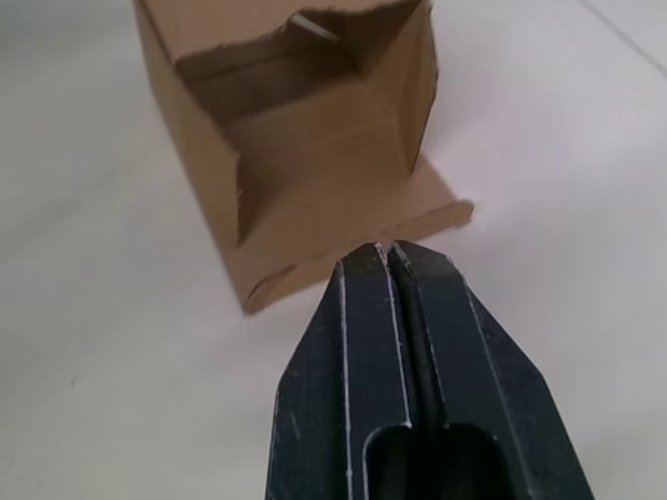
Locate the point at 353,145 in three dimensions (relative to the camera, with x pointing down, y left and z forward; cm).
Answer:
(-4.8, -0.9, 26.2)

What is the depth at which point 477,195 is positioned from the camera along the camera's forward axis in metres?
0.251

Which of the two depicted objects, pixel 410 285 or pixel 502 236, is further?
pixel 502 236

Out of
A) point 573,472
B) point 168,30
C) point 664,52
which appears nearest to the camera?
point 573,472

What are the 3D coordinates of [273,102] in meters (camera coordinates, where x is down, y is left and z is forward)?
(-0.070, 0.028, 0.273)

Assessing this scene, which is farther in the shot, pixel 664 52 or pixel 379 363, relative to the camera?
pixel 664 52

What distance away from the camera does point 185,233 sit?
247 millimetres

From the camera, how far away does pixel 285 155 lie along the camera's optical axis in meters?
0.257

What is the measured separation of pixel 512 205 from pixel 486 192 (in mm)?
13

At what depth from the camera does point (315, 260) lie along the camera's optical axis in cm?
22.9

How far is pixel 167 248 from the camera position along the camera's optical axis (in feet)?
0.796

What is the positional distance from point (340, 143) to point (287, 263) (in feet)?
0.218

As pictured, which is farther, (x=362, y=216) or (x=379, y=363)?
(x=362, y=216)

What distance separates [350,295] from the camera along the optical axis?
7.4 centimetres

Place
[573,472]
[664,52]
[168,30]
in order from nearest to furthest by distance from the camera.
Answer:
[573,472] < [168,30] < [664,52]

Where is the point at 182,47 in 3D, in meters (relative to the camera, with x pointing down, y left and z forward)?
(-0.071, 0.053, 0.201)

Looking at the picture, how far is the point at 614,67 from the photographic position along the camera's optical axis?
0.942 feet

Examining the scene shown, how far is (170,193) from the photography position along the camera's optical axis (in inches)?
10.08

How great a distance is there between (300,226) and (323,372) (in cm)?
17.5

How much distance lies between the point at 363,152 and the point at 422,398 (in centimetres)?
20.7

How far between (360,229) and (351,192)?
1.9cm

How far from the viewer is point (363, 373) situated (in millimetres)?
64

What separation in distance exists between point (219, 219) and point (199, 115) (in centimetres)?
4.7
